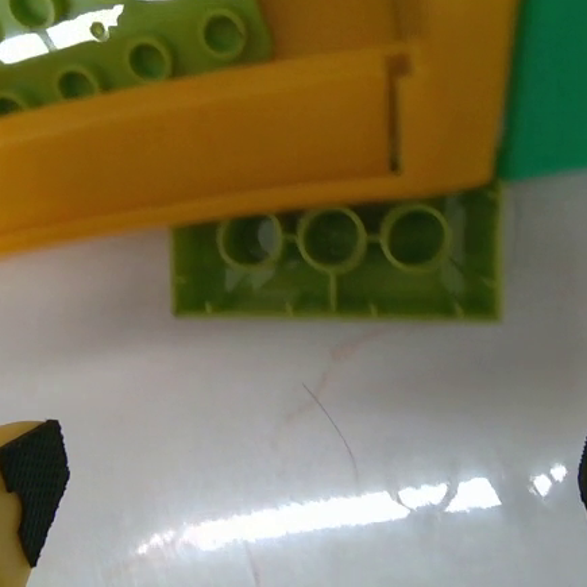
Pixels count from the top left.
<question>L/R offset to the lime green lego @ (406, 259) from the tips? Answer in a sentence.</question>
<answer>The lateral shift required before the jaws line up with the lime green lego @ (406, 259) is 1.6 cm to the right.</answer>
<question>The lime green lego @ (406, 259): how far above or below the gripper axis, as the wrist camera sees it? Answer in a sentence.</question>
<answer>In the wrist camera image, the vertical offset of the lime green lego @ (406, 259) from the gripper's pointing line is 2.7 cm up.</answer>
<question>Would a 1.2 cm advance of the TCP along its approach vector fall short of the lime green lego @ (406, 259)?</question>
<answer>Yes</answer>
